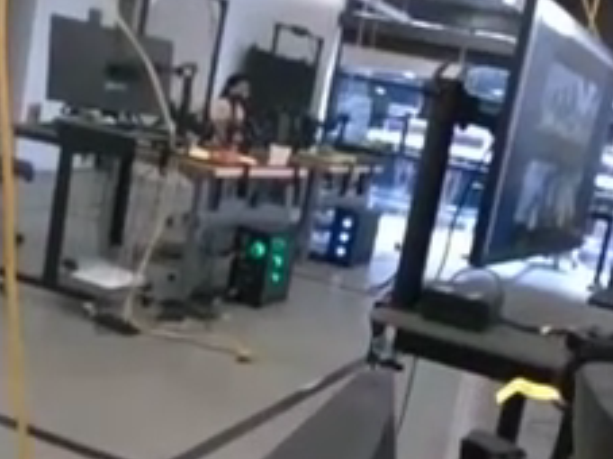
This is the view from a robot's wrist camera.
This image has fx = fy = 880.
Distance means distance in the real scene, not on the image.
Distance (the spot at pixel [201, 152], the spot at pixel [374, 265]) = 74 in.
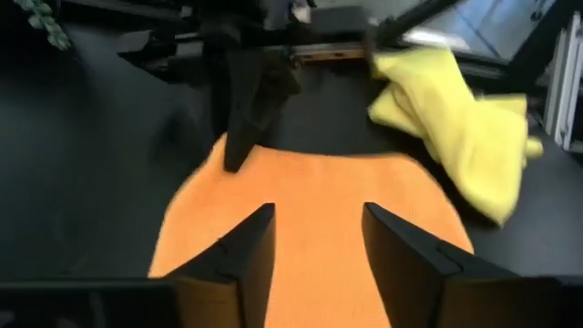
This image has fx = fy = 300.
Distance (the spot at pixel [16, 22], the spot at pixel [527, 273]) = 19 in.
